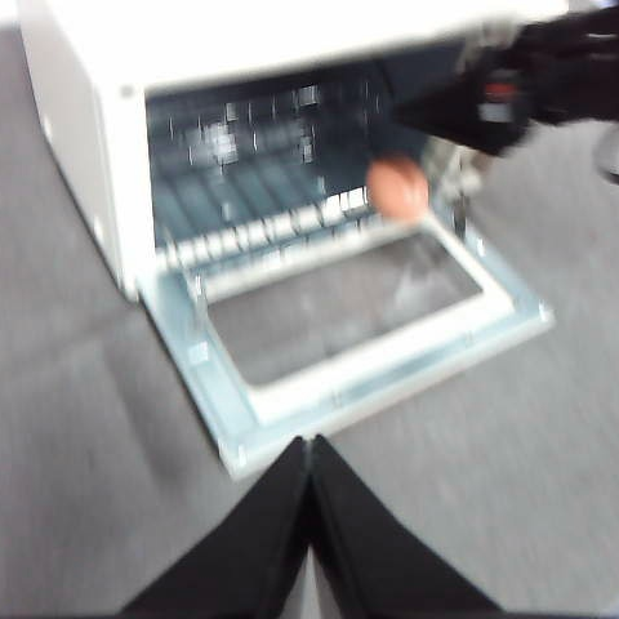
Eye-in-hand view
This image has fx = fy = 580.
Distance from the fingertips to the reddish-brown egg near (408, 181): four hundred ten millimetres.
